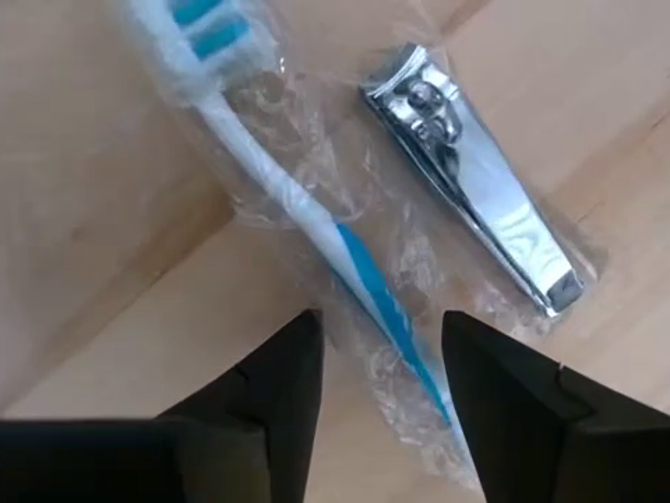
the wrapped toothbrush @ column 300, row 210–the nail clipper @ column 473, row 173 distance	40 millimetres.
